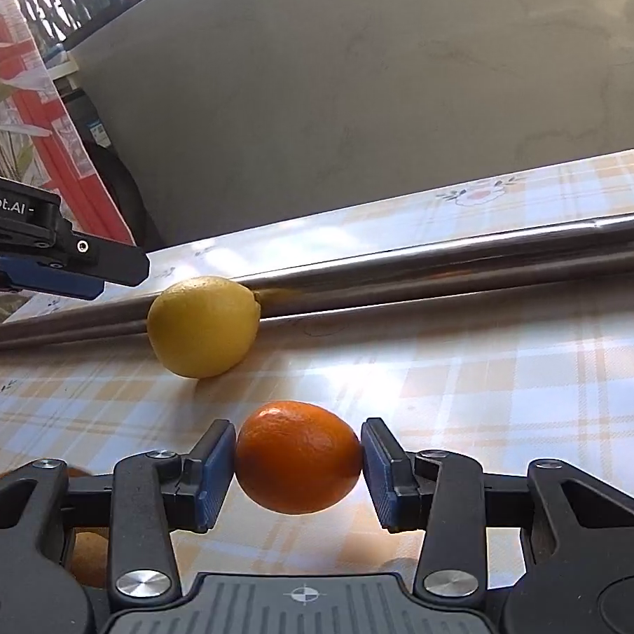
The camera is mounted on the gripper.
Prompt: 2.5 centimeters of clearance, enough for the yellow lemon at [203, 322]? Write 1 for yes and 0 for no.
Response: 0

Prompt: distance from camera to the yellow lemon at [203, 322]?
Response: Approximately 269 millimeters

